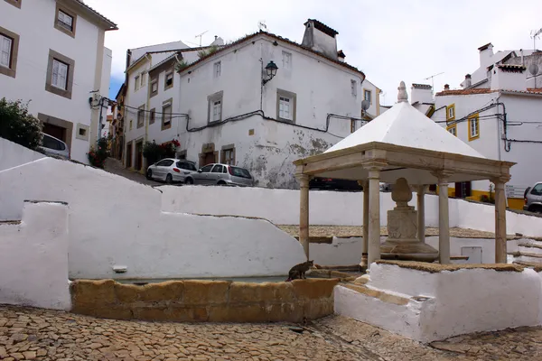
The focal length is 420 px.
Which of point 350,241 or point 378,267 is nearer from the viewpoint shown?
point 378,267

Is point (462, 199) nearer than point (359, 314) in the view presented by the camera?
No

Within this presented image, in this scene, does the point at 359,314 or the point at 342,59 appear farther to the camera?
the point at 342,59

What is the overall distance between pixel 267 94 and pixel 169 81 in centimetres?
944

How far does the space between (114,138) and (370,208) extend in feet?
116

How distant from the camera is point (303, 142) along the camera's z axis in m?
20.4

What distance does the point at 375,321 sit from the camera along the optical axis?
17.3 feet

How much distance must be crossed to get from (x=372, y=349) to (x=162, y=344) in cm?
241

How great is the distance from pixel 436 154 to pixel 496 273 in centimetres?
196

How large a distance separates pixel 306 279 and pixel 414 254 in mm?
2307

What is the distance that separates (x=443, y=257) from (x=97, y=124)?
659 inches

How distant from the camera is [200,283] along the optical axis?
194 inches

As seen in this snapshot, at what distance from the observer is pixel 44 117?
16625 millimetres

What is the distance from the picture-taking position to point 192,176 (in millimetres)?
18984

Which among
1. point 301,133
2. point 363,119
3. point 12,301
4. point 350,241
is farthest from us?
point 363,119

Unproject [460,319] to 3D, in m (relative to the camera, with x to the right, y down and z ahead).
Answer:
(2.26, 1.66, 4.97)

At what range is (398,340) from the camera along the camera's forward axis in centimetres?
479

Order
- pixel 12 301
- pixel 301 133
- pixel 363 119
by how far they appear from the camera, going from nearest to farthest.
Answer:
pixel 12 301 < pixel 301 133 < pixel 363 119

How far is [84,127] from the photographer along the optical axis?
60.3ft

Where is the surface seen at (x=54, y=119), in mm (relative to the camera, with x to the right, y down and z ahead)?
(-8862, -2498, 17031)

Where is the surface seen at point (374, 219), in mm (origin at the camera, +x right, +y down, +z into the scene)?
(1515, 576, 6090)

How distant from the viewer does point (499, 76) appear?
869 inches

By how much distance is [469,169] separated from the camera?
22.0ft
